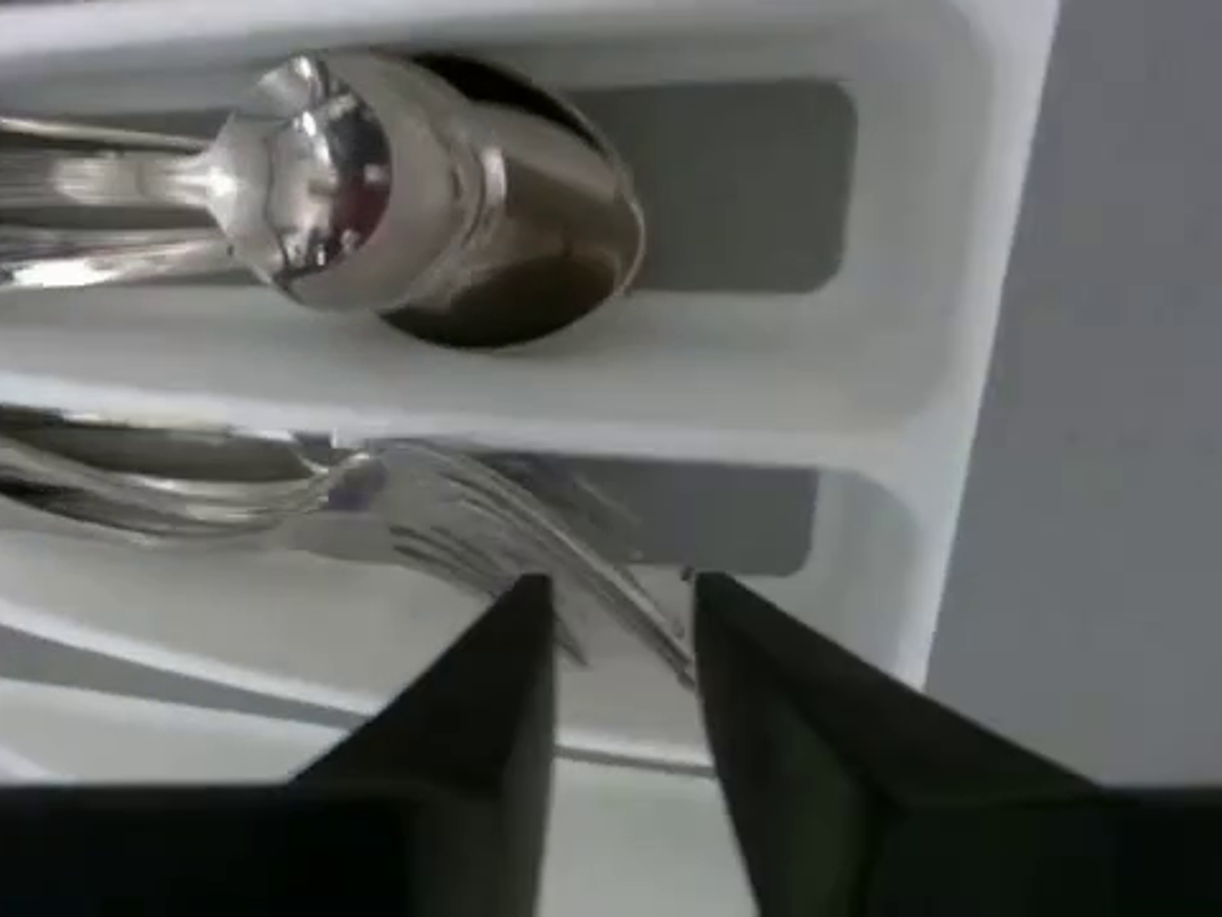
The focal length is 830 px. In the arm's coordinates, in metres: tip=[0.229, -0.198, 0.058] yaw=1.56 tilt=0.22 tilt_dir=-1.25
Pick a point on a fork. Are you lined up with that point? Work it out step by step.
Fork: at (484, 520)
Spot straight below the gripper: (647, 449)
Gap right in the picture ≈ -0.029 m
Gap up in the picture ≈ -0.012 m
Picture right, in the arm's axes = (cos(yaw), sin(yaw)) = (cos(1.56), sin(1.56)) = (0.011, 1.000)
Picture up, in the arm's axes = (-sin(yaw), cos(yaw)) = (-1.000, 0.011)
Move = gap right × picture right + gap up × picture up = -0.029 × (0.011, 1.000) + (-0.012) × (-1.000, 0.011) = (0.012, -0.029) m
Target = tip + move = (0.229, -0.198) + (0.012, -0.029) = (0.241, -0.227) m
Distance to move = √(0.012² + (-0.029)²) = 0.031 m
Lined up (within 0.02 m)? 0.031 ≥ 0.02, so no
